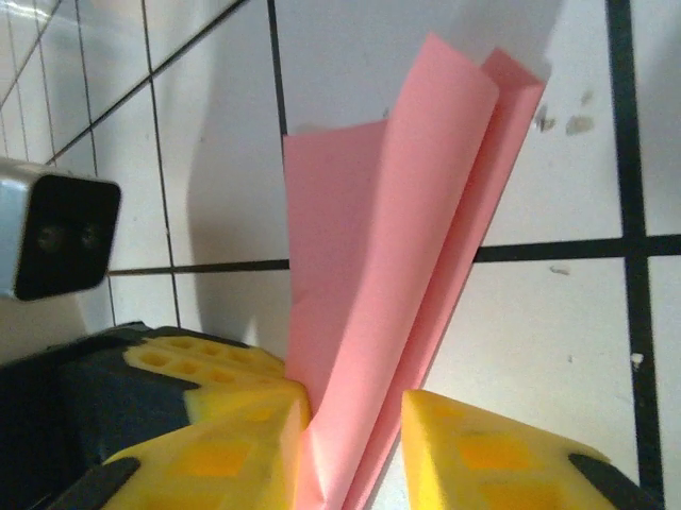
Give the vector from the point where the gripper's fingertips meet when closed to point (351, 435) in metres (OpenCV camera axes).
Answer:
(0.001, 0.019, 0.034)

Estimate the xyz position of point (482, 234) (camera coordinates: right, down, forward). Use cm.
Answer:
(3.4, -0.6, 10.1)

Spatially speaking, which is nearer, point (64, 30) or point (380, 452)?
point (380, 452)

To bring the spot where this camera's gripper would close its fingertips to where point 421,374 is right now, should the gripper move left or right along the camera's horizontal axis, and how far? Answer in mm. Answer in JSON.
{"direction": "right", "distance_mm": 21}

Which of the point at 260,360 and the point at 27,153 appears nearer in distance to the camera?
the point at 260,360

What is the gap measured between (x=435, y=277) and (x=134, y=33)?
0.216 m

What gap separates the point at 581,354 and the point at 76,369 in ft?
0.459

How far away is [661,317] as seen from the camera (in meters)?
0.079

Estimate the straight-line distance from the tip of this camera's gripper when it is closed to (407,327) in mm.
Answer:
31

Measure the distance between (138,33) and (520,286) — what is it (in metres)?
0.229

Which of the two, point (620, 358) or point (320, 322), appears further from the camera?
point (320, 322)

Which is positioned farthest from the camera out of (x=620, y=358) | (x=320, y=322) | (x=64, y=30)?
(x=64, y=30)

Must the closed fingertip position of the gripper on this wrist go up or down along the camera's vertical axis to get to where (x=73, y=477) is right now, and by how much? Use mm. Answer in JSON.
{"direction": "down", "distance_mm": 36}

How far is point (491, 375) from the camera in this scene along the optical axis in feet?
0.339

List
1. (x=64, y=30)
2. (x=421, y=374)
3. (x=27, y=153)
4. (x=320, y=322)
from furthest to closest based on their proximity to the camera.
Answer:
(x=27, y=153) → (x=64, y=30) → (x=320, y=322) → (x=421, y=374)

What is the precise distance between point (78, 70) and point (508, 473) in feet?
1.148

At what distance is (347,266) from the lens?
0.432ft

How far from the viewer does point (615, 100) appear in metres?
0.080

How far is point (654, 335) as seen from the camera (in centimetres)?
8.0

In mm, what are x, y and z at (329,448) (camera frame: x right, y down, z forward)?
(-3, 60, 132)

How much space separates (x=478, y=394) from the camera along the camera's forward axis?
0.106m

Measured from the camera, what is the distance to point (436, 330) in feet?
0.368

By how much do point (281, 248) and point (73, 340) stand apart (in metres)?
0.080

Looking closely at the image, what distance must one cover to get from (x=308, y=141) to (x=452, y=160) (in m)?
0.058

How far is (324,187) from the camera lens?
0.136 meters

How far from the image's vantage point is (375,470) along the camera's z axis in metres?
0.131

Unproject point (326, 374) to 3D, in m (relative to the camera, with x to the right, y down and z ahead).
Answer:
(-0.005, 0.038, 0.137)
